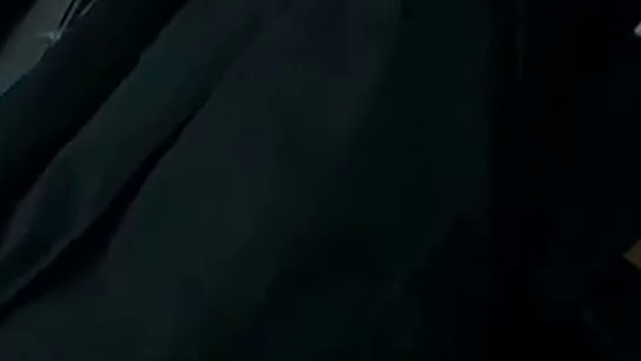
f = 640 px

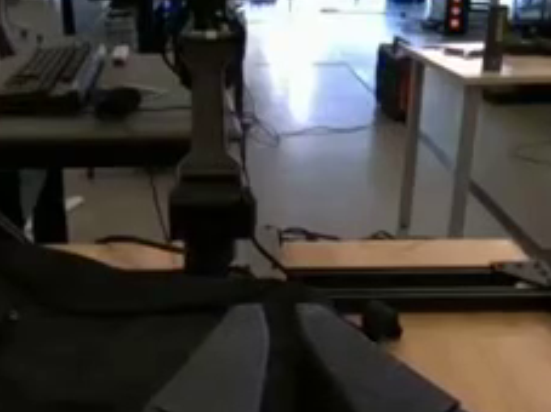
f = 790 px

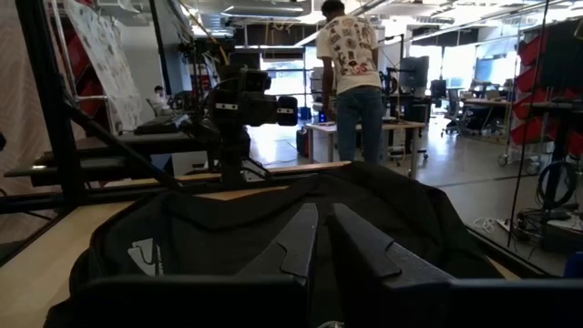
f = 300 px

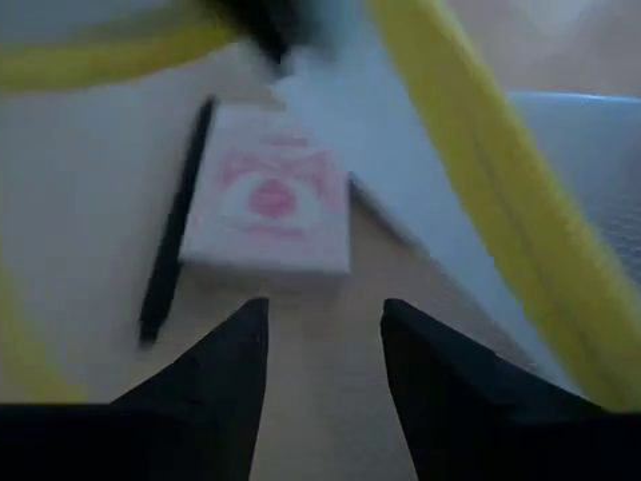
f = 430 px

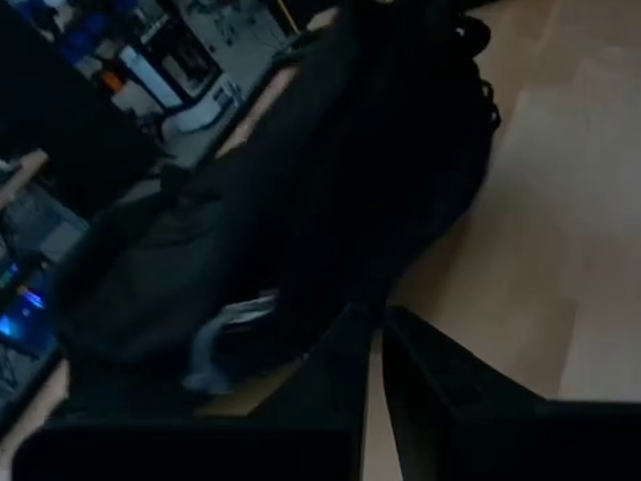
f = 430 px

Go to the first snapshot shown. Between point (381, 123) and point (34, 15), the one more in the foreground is point (381, 123).
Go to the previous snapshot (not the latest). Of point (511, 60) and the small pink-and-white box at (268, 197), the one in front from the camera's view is the small pink-and-white box at (268, 197).
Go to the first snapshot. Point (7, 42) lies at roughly 3327 millimeters from the camera.
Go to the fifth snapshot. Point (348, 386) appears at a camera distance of 63 millimeters.
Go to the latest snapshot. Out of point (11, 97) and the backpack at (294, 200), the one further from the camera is point (11, 97).
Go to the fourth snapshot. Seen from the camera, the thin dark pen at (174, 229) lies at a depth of 200 millimeters.
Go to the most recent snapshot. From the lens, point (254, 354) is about 266 millimeters away.
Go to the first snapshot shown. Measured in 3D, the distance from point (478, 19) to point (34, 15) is 3488 millimeters.
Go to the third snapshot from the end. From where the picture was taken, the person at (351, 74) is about 2562 millimeters away.
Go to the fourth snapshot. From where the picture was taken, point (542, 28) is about 382 millimeters away.
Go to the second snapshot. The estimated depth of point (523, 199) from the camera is 3832 millimeters.
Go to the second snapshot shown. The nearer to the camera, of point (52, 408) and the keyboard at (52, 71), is point (52, 408).
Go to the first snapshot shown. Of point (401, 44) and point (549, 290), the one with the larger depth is point (401, 44).
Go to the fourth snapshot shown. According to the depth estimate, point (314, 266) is 188 millimeters from the camera.
